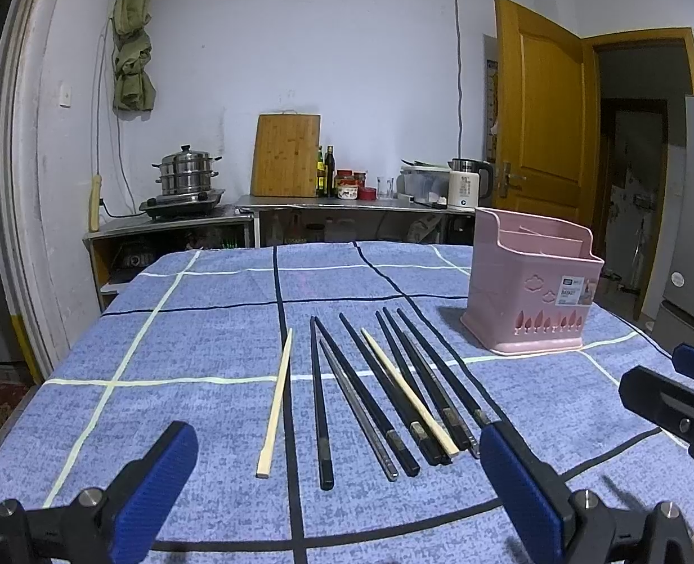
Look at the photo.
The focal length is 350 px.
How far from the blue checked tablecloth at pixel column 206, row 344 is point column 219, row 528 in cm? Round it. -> 21 centimetres
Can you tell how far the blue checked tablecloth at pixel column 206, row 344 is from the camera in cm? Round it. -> 33 centimetres
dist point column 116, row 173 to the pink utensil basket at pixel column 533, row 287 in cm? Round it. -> 176 centimetres
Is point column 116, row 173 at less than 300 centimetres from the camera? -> yes
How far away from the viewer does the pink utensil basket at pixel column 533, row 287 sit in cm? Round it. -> 31 centimetres
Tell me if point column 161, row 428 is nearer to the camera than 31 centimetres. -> yes
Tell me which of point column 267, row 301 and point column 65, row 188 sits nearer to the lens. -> point column 267, row 301
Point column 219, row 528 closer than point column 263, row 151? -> yes
